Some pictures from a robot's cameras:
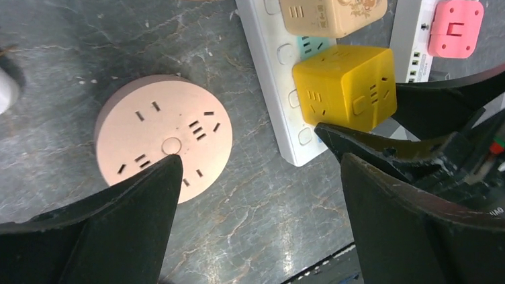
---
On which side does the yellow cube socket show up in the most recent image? Right.
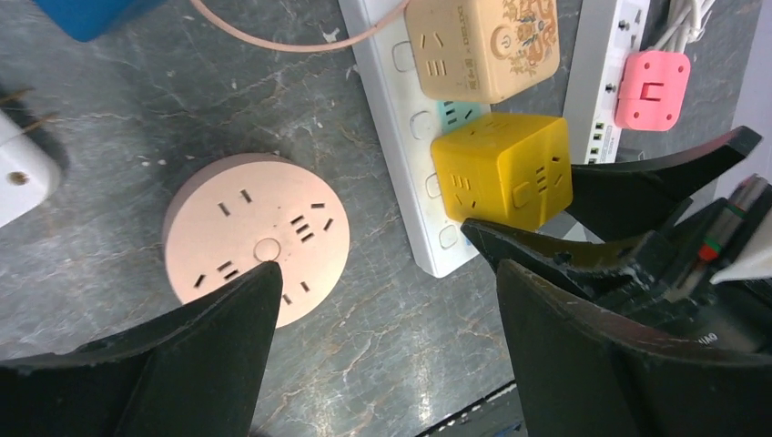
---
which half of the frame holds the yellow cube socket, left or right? Right.
